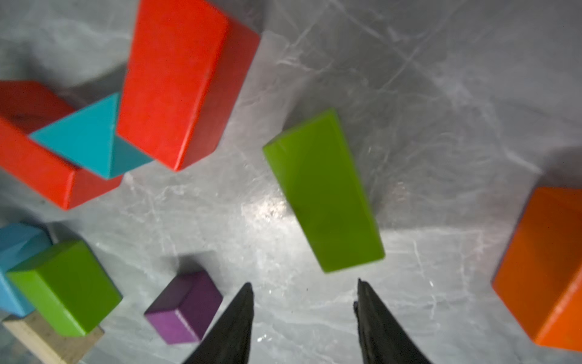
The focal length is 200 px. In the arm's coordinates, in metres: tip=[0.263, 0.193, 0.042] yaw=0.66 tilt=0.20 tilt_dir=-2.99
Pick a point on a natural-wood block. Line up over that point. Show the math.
Natural-wood block: at (55, 349)
Spot straight below the gripper: (307, 244)
Error right in the picture ≈ -0.214 m
Error up in the picture ≈ -0.111 m
Picture right, in the arm's axes = (cos(yaw), sin(yaw)) = (cos(0.66), sin(0.66)) = (0.790, 0.613)
Picture up, in the arm's axes = (-sin(yaw), cos(yaw)) = (-0.613, 0.790)
Move = error right × picture right + error up × picture up = -0.214 × (0.790, 0.613) + (-0.111) × (-0.613, 0.790) = (-0.101, -0.219) m
Goal = tip + move = (0.263, 0.193) + (-0.101, -0.219) = (0.162, -0.026) m
Distance to move = √((-0.101)² + (-0.219)²) = 0.241 m
Lined up already (within 0.02 m)? 0.241 ≥ 0.02, so no
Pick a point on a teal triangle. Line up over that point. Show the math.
Teal triangle: at (81, 138)
Spot straight below the gripper: (307, 244)
Error right in the picture ≈ -0.095 m
Error up in the picture ≈ 0.065 m
Picture right, in the arm's axes = (cos(yaw), sin(yaw)) = (cos(0.66), sin(0.66)) = (0.790, 0.613)
Picture up, in the arm's axes = (-sin(yaw), cos(yaw)) = (-0.613, 0.790)
Move = error right × picture right + error up × picture up = -0.095 × (0.790, 0.613) + 0.065 × (-0.613, 0.790) = (-0.115, -0.007) m
Goal = tip + move = (0.263, 0.193) + (-0.115, -0.007) = (0.148, 0.186) m
Distance to move = √((-0.115)² + (-0.007)²) = 0.115 m
Lined up already (within 0.02 m)? 0.115 ≥ 0.02, so no
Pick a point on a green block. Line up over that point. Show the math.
Green block: at (308, 156)
Spot straight below the gripper: (307, 244)
Error right in the picture ≈ 0.004 m
Error up in the picture ≈ 0.062 m
Picture right, in the arm's axes = (cos(yaw), sin(yaw)) = (cos(0.66), sin(0.66)) = (0.790, 0.613)
Picture up, in the arm's axes = (-sin(yaw), cos(yaw)) = (-0.613, 0.790)
Move = error right × picture right + error up × picture up = 0.004 × (0.790, 0.613) + 0.062 × (-0.613, 0.790) = (-0.035, 0.051) m
Goal = tip + move = (0.263, 0.193) + (-0.035, 0.051) = (0.228, 0.244) m
Distance to move = √((-0.035)² + 0.051²) = 0.062 m
Lined up already (within 0.02 m)? 0.062 ≥ 0.02, so no
